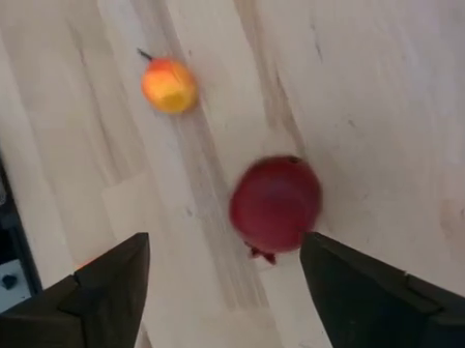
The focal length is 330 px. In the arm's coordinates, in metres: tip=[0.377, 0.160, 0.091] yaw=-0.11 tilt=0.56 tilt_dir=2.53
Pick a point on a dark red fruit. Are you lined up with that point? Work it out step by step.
Dark red fruit: at (277, 197)
Going straight down, the gripper lands at: (264, 221)
Error right in the picture ~ 0.005 m
Error up in the picture ~ 0.011 m
Picture right, in the arm's axes = (cos(yaw), sin(yaw)) = (cos(-0.11), sin(-0.11)) = (0.994, -0.110)
Picture up, in the arm's axes = (-sin(yaw), cos(yaw)) = (0.110, 0.994)
Move = error right * picture right + error up * picture up = 0.005 * (0.994, -0.110) + 0.011 * (0.110, 0.994) = (0.006, 0.010) m
New position = tip + move = (0.377, 0.160) + (0.006, 0.010) = (0.383, 0.170) m
Length of the move = sqrt(0.006**2 + 0.010**2) = 0.012 m
Lined up (within 0.02 m)? 0.012 < 0.02, so yes
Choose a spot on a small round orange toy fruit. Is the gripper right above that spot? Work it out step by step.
Small round orange toy fruit: at (168, 82)
Going straight down, the gripper lands at: (264, 221)
Error right in the picture ~ -0.057 m
Error up in the picture ~ 0.067 m
Picture right, in the arm's axes = (cos(yaw), sin(yaw)) = (cos(-0.11), sin(-0.11)) = (0.994, -0.110)
Picture up, in the arm's axes = (-sin(yaw), cos(yaw)) = (0.110, 0.994)
Move = error right * picture right + error up * picture up = -0.057 * (0.994, -0.110) + 0.067 * (0.110, 0.994) = (-0.049, 0.073) m
New position = tip + move = (0.377, 0.160) + (-0.049, 0.073) = (0.328, 0.233) m
Length of the move = sqrt((-0.049)**2 + 0.073**2) = 0.088 m
Lined up (within 0.02 m)? 0.088 >= 0.02, so no
